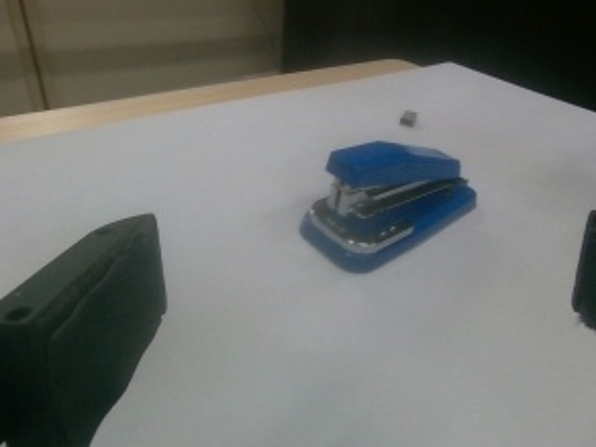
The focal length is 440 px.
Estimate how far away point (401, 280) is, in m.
0.252
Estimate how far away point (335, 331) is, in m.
0.215
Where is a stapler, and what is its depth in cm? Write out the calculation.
Position in the image: (401, 194)
Edge pixels: (304, 238), (448, 156)
Apparent size = √((448 − 304)² + (238 − 156)²) = 166 px
True size ≈ 11.0 cm
Depth = focal length × true size ÷ apparent size = 440 × 11.0 ÷ 166 = 29.2 cm
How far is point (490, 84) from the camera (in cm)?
61.0
